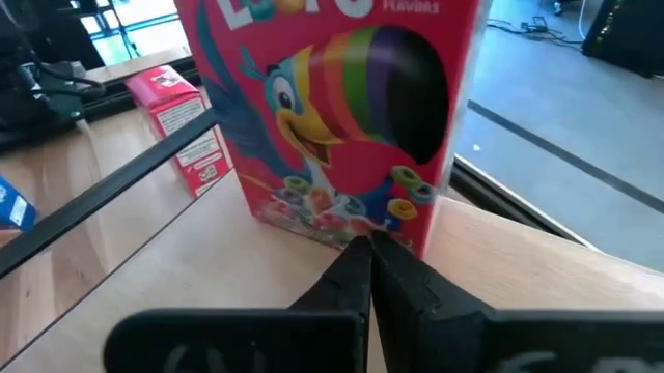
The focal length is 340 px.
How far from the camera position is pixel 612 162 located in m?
1.628

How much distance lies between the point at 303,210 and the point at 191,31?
0.215ft

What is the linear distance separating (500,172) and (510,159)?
127 mm

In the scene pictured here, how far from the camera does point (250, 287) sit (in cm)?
12.3

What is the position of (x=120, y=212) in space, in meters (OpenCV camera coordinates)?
(-0.228, 0.028, 0.353)

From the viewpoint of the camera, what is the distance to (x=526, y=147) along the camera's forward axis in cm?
173.5

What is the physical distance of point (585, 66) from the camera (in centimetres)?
229.0

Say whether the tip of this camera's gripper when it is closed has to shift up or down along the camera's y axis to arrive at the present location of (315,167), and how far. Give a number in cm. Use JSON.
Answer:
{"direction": "up", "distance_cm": 2.4}

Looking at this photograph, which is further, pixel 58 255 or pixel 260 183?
pixel 58 255

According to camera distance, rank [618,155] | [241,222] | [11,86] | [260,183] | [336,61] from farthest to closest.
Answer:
[618,155], [11,86], [241,222], [260,183], [336,61]

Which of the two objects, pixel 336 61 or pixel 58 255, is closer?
pixel 336 61

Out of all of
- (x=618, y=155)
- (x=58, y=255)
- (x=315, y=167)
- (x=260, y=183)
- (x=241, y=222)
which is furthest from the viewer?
(x=618, y=155)

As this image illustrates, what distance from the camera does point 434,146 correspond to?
3.08 inches

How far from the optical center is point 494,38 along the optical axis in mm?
2665

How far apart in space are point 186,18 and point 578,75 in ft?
9.131

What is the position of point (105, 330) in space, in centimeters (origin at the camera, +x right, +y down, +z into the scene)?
(-8.0, 4.9, 11.5)

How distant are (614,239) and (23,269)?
1.739m

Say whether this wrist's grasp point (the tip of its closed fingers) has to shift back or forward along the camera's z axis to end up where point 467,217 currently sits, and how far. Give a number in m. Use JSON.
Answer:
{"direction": "forward", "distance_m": 0.028}

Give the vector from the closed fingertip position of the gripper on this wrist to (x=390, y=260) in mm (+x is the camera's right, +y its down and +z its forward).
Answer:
(2, -1, -29)

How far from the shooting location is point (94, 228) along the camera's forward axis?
339mm

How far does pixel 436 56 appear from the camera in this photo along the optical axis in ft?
0.209

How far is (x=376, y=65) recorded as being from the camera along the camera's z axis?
0.070m

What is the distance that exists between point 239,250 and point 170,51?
0.600 metres

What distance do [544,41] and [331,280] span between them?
3.191 m

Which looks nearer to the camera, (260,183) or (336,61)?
(336,61)

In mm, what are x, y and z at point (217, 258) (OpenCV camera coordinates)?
(-47, 28, 133)

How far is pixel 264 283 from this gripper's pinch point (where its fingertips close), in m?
0.044
